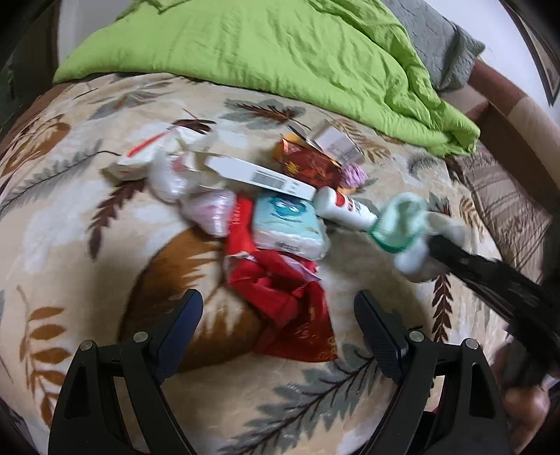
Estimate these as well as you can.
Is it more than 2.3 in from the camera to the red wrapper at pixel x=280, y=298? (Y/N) Y
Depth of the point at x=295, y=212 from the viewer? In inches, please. About 7.0 in.
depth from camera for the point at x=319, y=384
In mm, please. Close to 128 mm.
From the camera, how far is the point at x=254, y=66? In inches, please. Close to 13.3 in.
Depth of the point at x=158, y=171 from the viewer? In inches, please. It's 6.1 in away.
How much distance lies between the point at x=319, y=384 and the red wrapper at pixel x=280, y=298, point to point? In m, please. Around 0.077 m, point to point.
